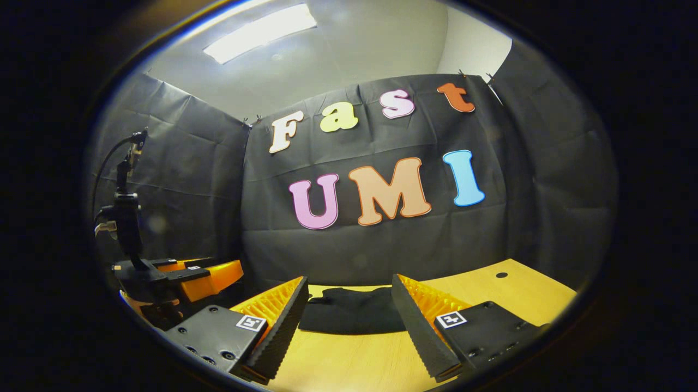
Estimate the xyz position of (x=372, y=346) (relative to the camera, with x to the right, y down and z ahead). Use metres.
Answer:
(0.071, 0.378, 0.323)

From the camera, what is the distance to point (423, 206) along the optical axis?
28.79 inches

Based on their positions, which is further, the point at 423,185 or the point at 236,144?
the point at 236,144

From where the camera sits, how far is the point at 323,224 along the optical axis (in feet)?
2.815

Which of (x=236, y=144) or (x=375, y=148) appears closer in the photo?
(x=375, y=148)

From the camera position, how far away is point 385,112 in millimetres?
831

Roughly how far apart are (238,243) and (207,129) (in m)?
0.942

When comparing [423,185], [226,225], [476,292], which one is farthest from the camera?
[226,225]

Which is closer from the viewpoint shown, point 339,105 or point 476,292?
point 476,292

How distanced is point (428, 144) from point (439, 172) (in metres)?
0.172

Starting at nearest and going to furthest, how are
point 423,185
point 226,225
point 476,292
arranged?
1. point 476,292
2. point 423,185
3. point 226,225

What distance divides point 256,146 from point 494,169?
56.07 inches

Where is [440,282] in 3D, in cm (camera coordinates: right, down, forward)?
(41.2, 33.5, 63.6)

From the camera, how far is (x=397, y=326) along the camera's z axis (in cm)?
38.5

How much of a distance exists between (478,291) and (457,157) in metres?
0.677

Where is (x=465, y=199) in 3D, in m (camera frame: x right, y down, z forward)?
(0.544, -0.070, 0.672)

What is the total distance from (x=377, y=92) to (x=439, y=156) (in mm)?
607

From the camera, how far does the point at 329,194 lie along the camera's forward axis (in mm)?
858

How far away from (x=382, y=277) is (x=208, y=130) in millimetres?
1507

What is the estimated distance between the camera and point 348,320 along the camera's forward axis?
1.505 ft

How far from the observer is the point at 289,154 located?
956 millimetres

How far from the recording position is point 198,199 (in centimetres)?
81.9

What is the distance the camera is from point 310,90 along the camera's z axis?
100.2cm
